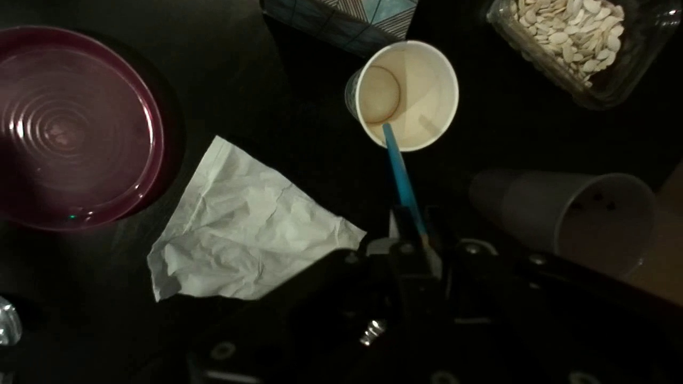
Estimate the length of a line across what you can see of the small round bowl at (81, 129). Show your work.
True span: about 17.8 cm
Opposite edges: (82, 34), (82, 228)
Span in the image = 228 - 34 = 194 px
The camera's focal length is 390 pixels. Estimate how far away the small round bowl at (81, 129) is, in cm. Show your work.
Distance from the camera = focal length * true span / span in the image = 390 * 17.8 / 194 = 35.8 cm
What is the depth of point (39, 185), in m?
0.376
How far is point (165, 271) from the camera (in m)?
0.407
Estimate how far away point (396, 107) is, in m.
0.401
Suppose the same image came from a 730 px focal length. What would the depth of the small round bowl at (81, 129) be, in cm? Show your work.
Distance from the camera = focal length * true span / span in the image = 730 * 17.8 / 194 = 67.0 cm
